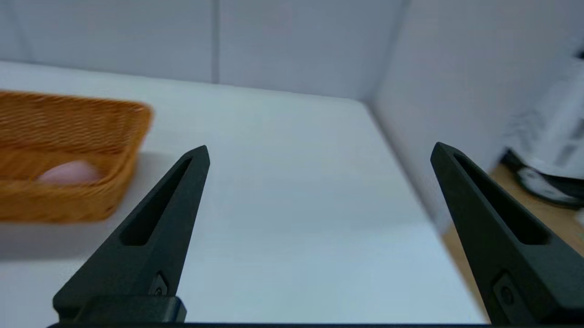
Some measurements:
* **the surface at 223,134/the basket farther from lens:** The surface at 223,134
